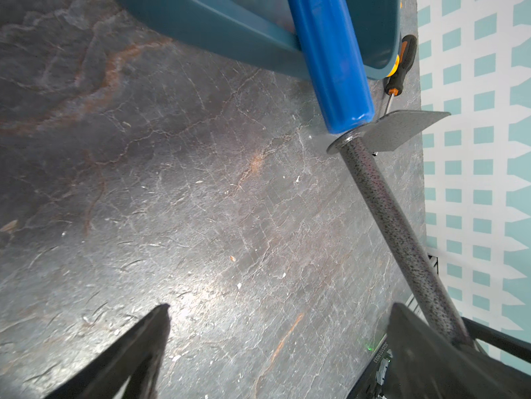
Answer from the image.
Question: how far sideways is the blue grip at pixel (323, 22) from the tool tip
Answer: 2.3cm right.

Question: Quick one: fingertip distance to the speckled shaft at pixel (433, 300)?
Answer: 13.9cm.

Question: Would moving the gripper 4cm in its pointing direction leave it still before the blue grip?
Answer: Yes.

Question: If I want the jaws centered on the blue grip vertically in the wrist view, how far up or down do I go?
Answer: 10.9cm up.

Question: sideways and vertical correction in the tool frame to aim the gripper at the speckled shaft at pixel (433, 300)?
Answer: 11.7cm right, 5.4cm down.

